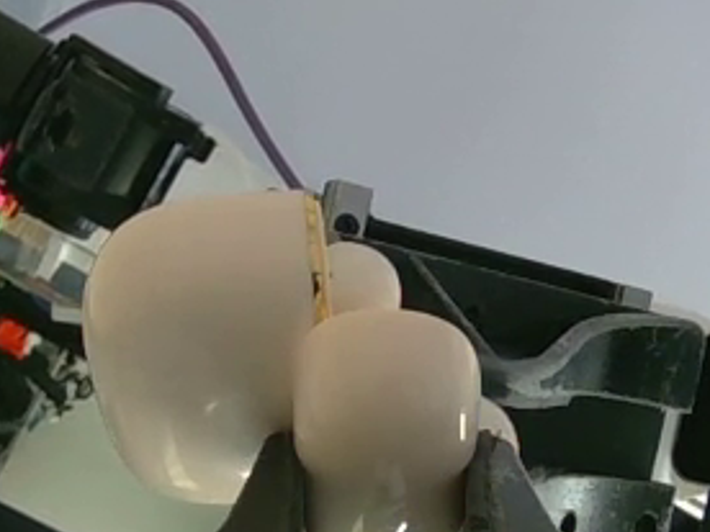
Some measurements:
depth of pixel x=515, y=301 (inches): 10.0
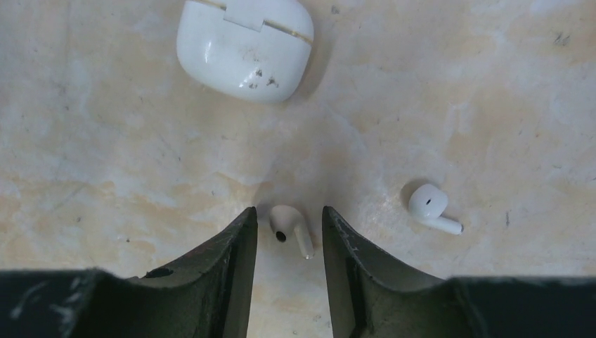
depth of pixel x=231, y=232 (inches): 4.2
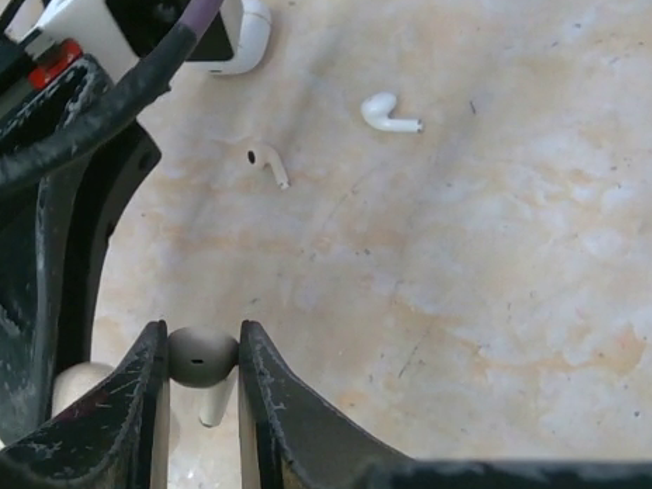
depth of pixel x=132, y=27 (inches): 8.3
